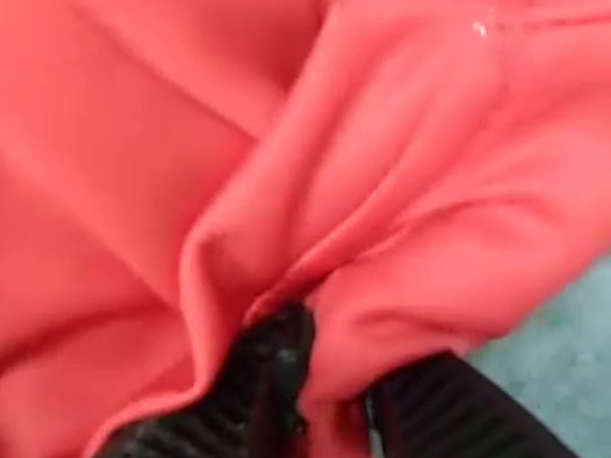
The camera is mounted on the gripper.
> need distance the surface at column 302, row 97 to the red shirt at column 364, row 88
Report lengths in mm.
9 mm
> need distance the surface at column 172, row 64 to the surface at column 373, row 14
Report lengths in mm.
29 mm
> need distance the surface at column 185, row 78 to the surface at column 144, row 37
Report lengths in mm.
7 mm
